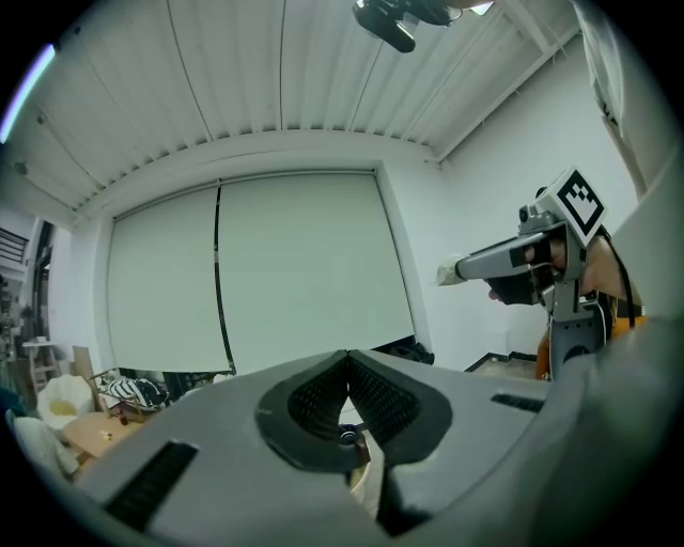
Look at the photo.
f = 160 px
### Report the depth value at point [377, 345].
About 1.456 m

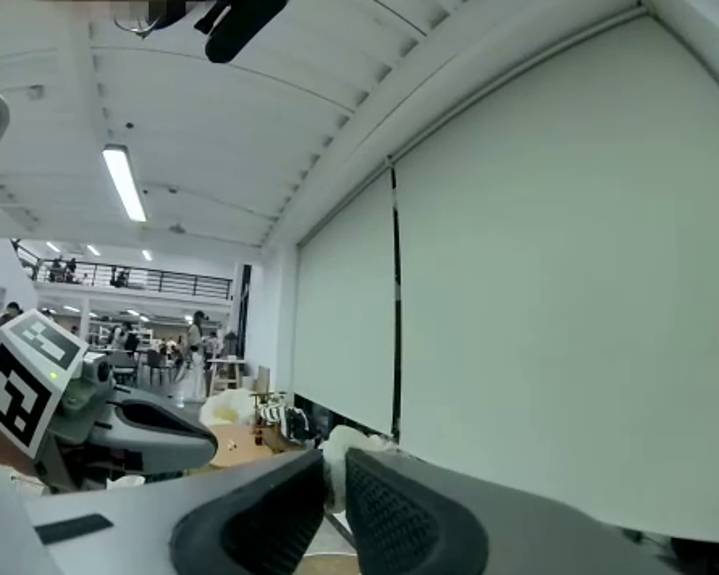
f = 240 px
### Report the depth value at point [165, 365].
About 4.194 m

